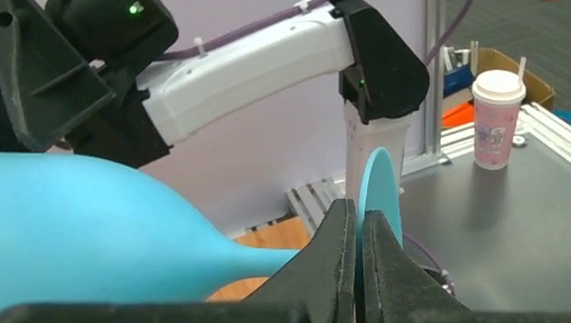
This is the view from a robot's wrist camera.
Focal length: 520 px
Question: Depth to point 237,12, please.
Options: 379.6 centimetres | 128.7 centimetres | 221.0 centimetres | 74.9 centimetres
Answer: 74.9 centimetres

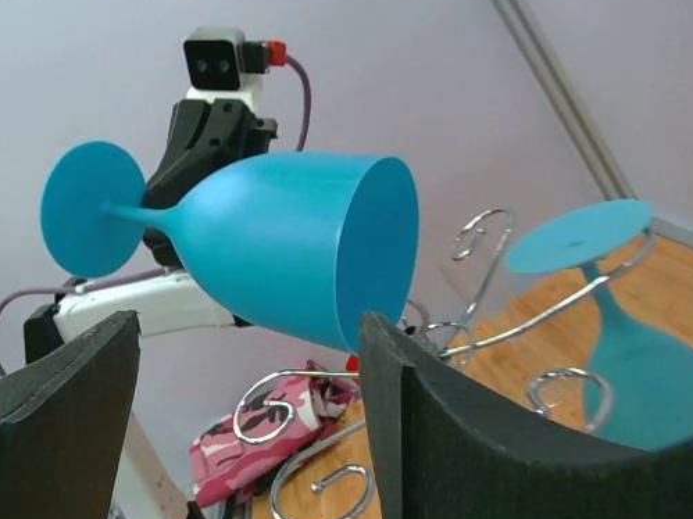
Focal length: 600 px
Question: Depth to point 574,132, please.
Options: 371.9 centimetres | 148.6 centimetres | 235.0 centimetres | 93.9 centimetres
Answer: 93.9 centimetres

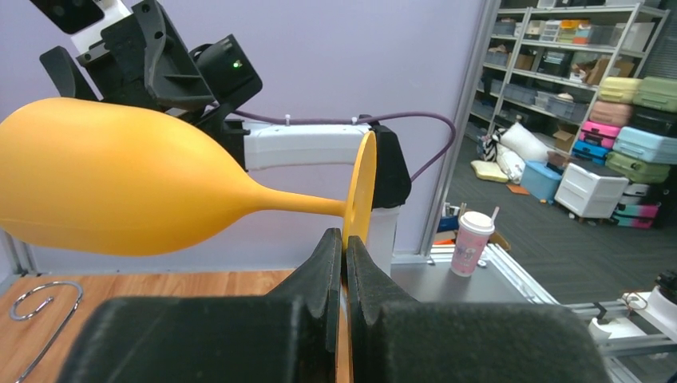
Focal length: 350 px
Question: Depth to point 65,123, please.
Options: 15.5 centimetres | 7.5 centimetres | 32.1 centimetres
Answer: 15.5 centimetres

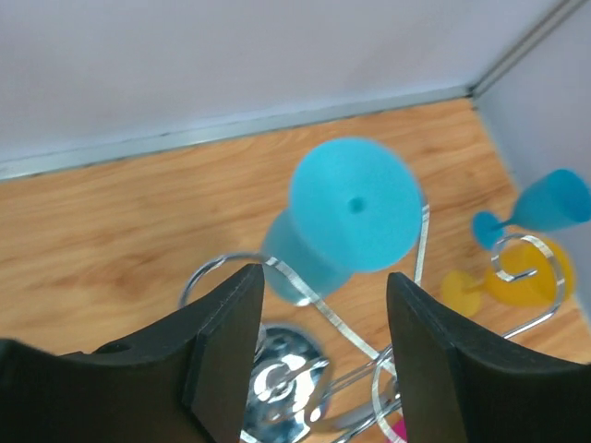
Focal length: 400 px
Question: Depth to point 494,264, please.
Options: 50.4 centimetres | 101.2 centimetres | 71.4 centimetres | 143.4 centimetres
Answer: 50.4 centimetres

